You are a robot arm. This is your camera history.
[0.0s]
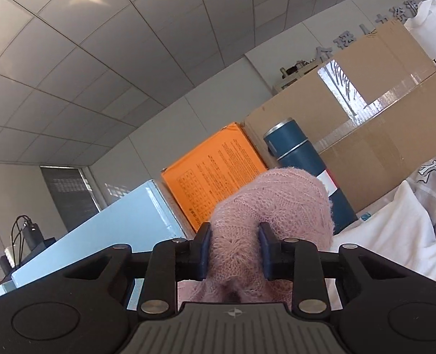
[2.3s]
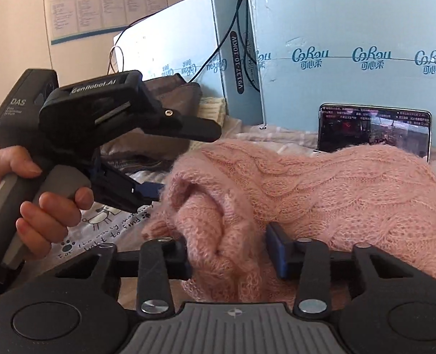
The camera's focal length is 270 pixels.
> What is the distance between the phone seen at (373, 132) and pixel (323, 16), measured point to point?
roughly 17.0 cm
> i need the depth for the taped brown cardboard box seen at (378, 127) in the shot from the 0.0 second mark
42.8 cm.
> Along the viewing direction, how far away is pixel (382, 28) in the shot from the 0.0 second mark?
Its depth is about 39.5 cm.
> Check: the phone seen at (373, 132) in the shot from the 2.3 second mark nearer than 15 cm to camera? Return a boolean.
false
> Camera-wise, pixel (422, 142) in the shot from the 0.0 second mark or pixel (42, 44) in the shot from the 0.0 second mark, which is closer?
Closer: pixel (422, 142) in the shot from the 0.0 second mark
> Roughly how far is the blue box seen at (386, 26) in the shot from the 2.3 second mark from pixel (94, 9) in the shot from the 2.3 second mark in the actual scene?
Roughly 221.9 cm in a straight line.
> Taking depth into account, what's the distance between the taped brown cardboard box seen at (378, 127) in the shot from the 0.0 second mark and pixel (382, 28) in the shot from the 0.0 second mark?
My estimate is 20.6 cm.
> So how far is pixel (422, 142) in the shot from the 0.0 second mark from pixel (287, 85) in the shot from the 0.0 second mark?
I get 343.7 cm.
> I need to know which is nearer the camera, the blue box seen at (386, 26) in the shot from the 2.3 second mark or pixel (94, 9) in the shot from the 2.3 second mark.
Going with the blue box seen at (386, 26) in the shot from the 2.3 second mark.
